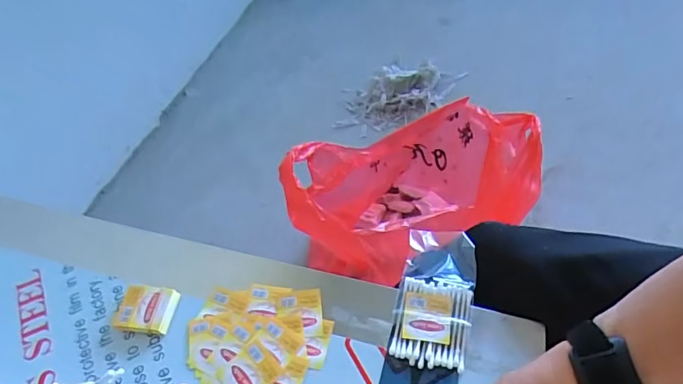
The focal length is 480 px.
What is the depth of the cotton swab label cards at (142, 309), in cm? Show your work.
Endpoints: (118, 305), (175, 312)
Physical span ≈ 5.1 cm
Span in pixels = √((175 - 118)² + (312 - 305)²) = 57 px
Distance from the camera = focal length × physical span / span in pixels = 480 × 5.1 / 57 = 42.9 cm
